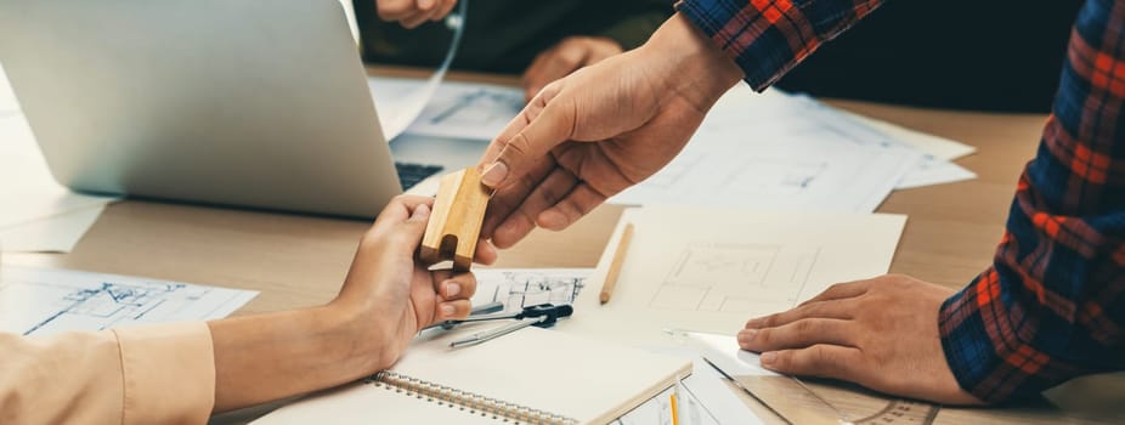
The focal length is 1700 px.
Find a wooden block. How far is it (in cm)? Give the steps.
Position in the image: (456, 220)
Edge pixels: (444, 260), (471, 168)
Apparent span = sqrt((471 - 444)**2 + (260 - 168)**2) = 96 px
Actual span ~ 6.9 cm
Distance = focal length * actual span / apparent span = 1700 * 6.9 / 96 = 122.2 cm
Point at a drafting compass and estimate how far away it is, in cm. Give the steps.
Position in the image: (519, 322)
Edge pixels: (430, 327), (574, 309)
Apparent span = sqrt((574 - 430)**2 + (327 - 309)**2) = 145 px
Actual span ~ 10.4 cm
Distance = focal length * actual span / apparent span = 1700 * 10.4 / 145 = 121.9 cm
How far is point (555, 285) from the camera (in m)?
1.297
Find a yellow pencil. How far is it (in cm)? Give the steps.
Position in the image: (616, 264)
Edge pixels: (603, 302), (631, 224)
Apparent span = sqrt((631 - 603)**2 + (302 - 224)**2) = 83 px
Actual span ~ 6.4 cm
Distance = focal length * actual span / apparent span = 1700 * 6.4 / 83 = 131.1 cm
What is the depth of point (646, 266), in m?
1.330
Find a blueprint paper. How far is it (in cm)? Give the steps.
Position in the image: (728, 267)
Edge pixels: (560, 323), (900, 231)
Apparent span = sqrt((900 - 560)**2 + (323 - 231)**2) = 352 px
Actual span ~ 27.3 cm
Distance = focal length * actual span / apparent span = 1700 * 27.3 / 352 = 131.8 cm
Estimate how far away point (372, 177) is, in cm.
142.0
